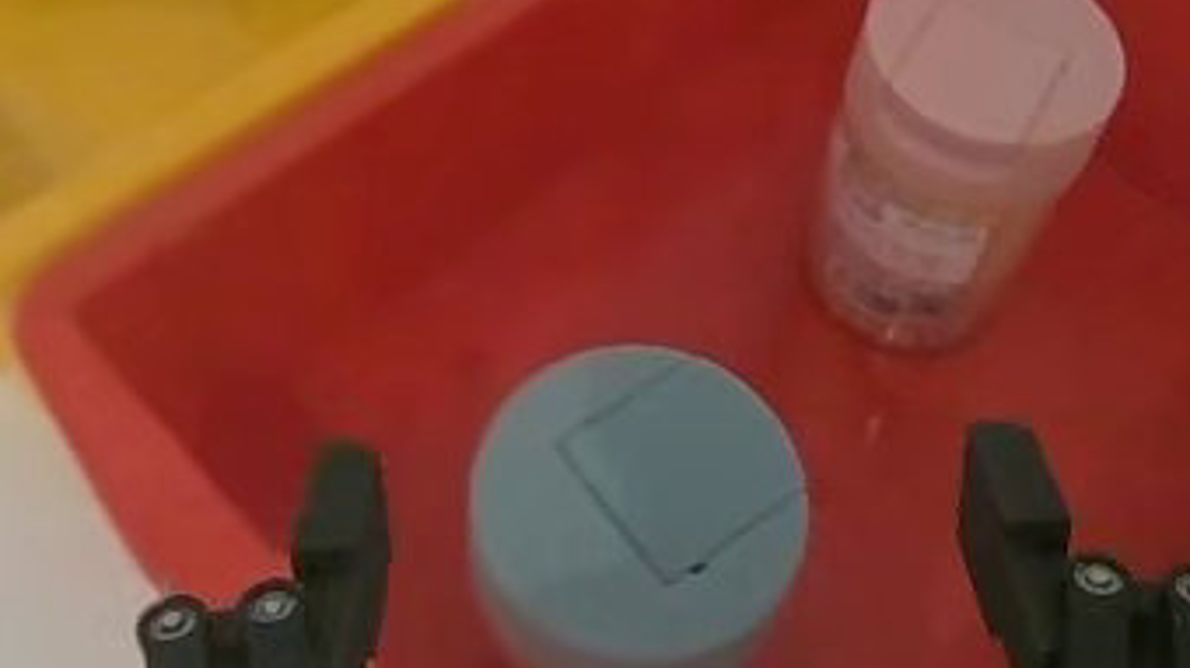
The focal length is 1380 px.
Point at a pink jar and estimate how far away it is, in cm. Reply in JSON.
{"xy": [964, 155], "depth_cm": 25.0}
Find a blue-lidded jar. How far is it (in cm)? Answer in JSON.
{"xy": [638, 526], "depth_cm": 19.4}
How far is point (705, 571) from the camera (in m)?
0.192
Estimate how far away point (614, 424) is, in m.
0.203
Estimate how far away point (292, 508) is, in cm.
27.9
